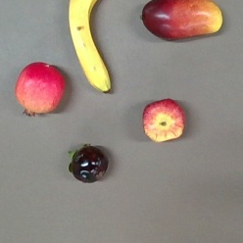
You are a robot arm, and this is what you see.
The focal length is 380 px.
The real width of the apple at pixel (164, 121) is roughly 0.064 metres.
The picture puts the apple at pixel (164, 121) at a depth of 0.575 metres.
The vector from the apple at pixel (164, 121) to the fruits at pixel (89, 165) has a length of 0.141 metres.
